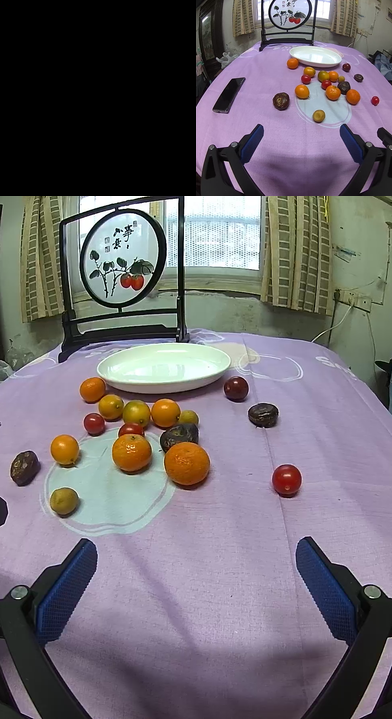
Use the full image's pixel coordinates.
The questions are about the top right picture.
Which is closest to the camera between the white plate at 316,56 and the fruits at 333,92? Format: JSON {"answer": "fruits"}
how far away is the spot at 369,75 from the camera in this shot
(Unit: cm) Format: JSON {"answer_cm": 34.0}
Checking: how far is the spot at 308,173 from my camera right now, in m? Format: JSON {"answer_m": 0.124}
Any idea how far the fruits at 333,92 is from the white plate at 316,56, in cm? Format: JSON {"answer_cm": 28.8}
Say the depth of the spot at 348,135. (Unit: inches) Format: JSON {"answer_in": 3.1}
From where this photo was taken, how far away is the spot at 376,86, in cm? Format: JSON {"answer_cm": 28.9}
